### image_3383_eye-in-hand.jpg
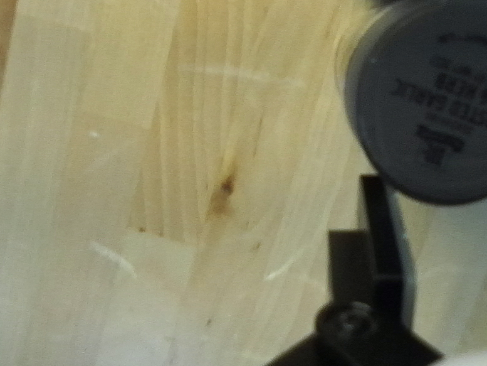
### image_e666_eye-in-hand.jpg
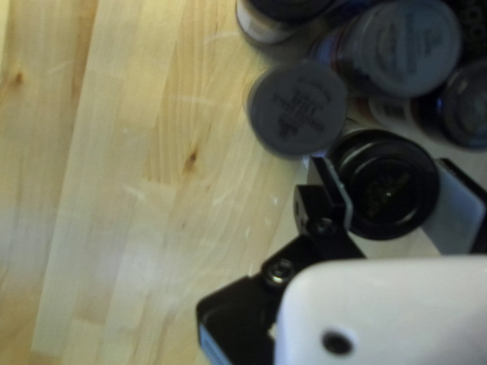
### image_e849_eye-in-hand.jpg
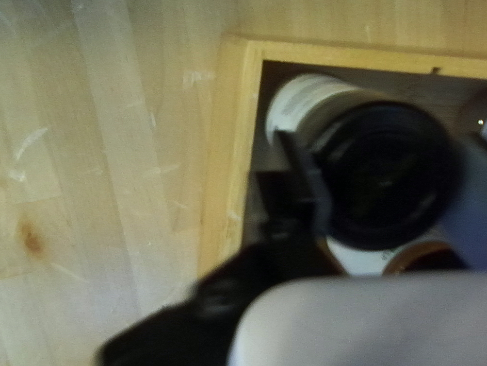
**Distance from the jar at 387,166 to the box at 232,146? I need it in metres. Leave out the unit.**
0.082

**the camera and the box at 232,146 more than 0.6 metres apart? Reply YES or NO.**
NO

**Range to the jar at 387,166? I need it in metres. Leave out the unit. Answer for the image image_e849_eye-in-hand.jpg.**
0.159

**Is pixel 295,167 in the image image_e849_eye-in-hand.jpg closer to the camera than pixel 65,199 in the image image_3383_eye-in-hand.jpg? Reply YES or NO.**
YES

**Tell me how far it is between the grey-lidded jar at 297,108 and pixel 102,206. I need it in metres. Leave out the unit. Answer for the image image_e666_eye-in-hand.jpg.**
0.191

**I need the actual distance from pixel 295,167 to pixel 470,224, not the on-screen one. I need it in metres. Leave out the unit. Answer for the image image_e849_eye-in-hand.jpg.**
0.052

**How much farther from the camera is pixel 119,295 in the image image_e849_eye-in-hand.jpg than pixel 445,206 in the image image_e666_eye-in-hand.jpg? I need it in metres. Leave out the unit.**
0.161

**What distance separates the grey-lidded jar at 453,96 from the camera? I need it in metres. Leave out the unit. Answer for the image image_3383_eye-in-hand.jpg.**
0.129

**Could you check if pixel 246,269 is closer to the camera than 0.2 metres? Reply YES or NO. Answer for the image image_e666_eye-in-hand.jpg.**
NO

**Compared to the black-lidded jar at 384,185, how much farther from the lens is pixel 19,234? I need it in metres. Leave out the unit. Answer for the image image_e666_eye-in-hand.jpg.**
0.128

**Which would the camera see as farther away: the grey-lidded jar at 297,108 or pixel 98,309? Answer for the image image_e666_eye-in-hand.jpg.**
pixel 98,309

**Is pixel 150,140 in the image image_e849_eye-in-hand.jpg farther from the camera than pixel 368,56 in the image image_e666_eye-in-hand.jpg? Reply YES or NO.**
YES

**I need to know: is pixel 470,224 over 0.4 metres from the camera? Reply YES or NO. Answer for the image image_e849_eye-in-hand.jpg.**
NO

